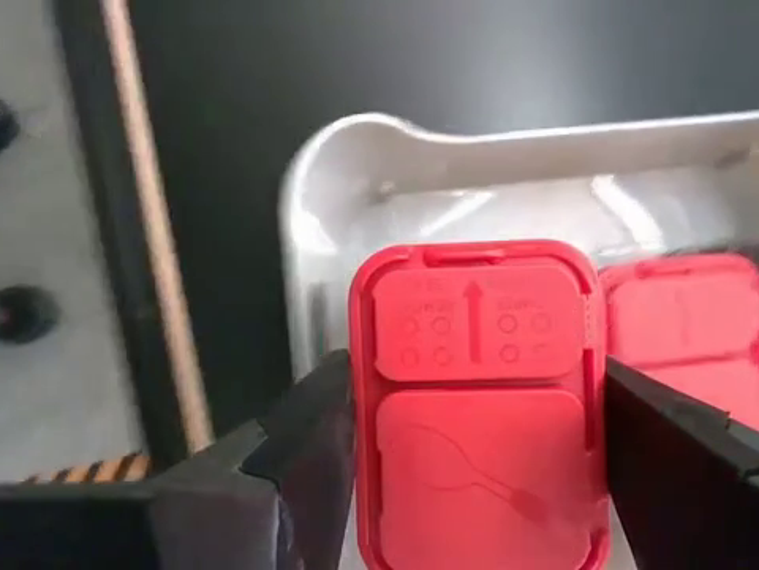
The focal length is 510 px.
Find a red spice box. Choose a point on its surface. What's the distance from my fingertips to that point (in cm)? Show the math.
Where the fingertips would meet: pixel (476, 376), depth ≈ 10.9 cm
Red spice box: pixel (478, 395), depth ≈ 8.6 cm
Forward = object depth - fingertip depth = 8.6 - 10.9 = -2.3 cm
Right of the fingertips ≈ -0.2 cm
Down from the fingertips ≈ -0.1 cm
Distance = sqrt(forward^2 + right^2 + down^2) = sqrt((-2.3)^2 + (-0.2)^2 + (-0.1)^2) = 2.3 cm
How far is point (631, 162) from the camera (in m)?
0.198
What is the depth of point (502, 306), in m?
0.087
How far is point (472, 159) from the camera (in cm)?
18.0
